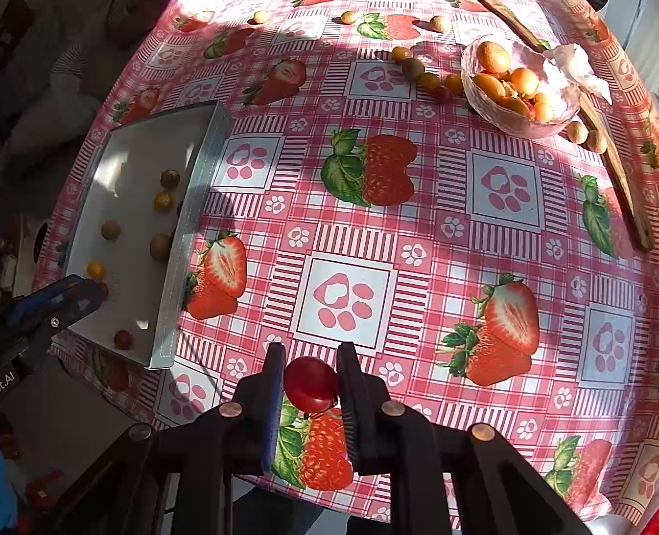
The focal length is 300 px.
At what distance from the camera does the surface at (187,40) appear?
about 40.2 cm

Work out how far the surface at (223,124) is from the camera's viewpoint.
about 29.8 cm

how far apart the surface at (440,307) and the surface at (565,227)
about 14.5 cm

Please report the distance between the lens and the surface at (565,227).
about 20.8 cm

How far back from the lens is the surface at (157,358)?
about 23.3 cm

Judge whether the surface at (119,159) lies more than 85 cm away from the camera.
no

